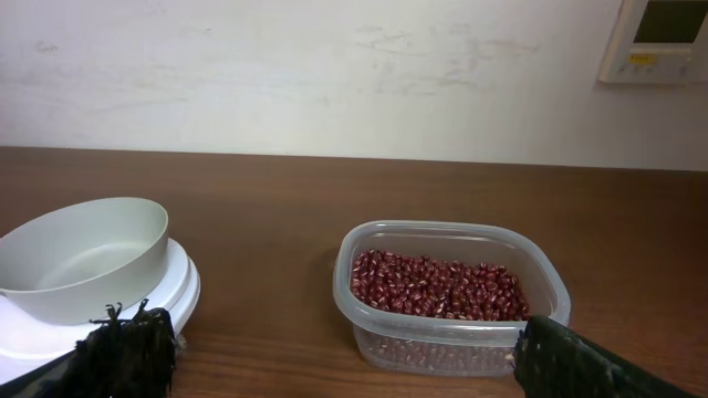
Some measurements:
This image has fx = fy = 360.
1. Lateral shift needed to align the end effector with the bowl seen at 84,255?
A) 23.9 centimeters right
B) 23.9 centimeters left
B
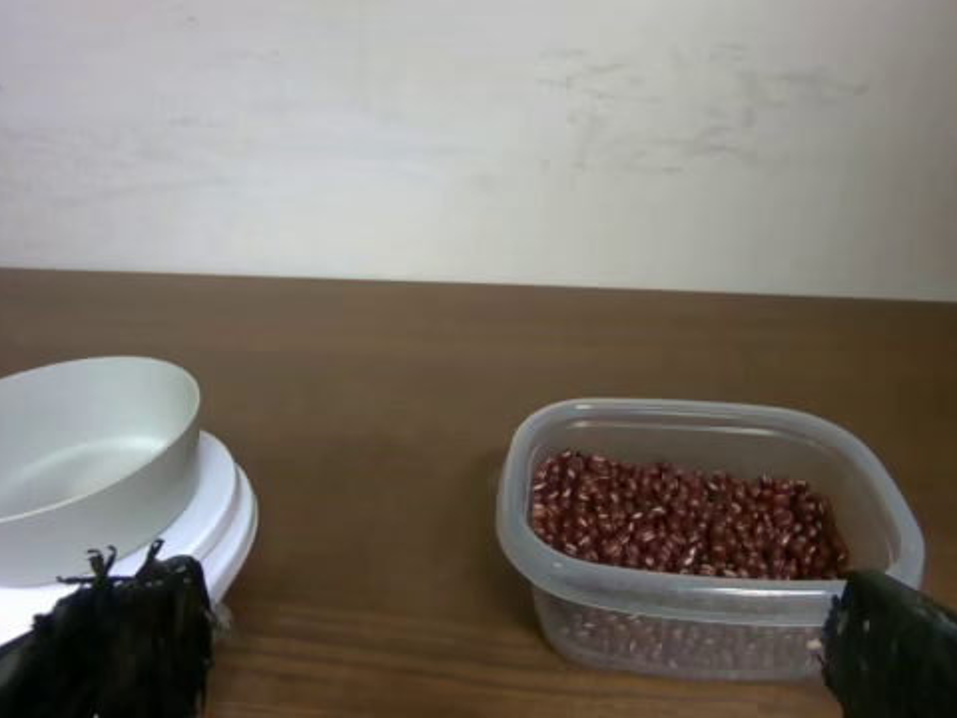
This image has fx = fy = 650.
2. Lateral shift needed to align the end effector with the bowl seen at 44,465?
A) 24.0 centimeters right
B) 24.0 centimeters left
B
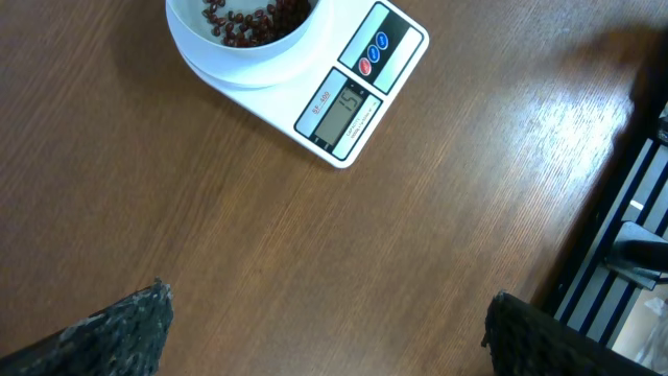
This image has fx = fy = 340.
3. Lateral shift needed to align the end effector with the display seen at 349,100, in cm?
1.3 centimeters right.
